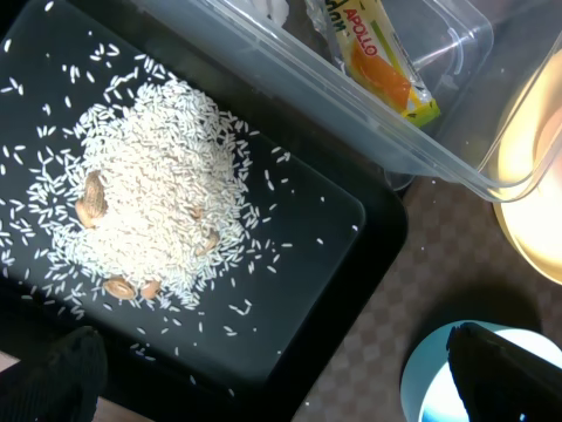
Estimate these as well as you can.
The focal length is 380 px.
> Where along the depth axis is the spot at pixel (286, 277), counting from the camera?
Looks like 0.261 m.
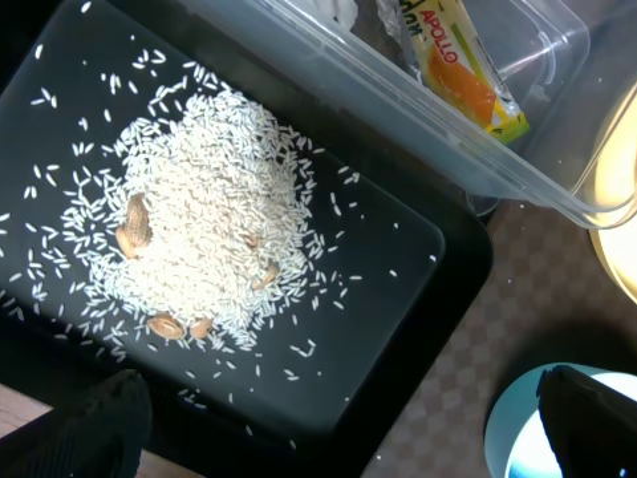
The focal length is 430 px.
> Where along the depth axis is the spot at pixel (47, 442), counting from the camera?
Looks like 0.070 m.
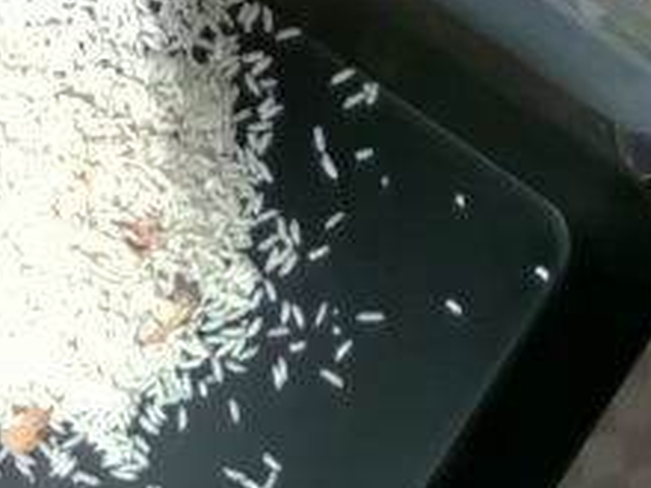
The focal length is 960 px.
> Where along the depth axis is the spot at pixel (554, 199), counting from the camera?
Looks like 0.261 m.
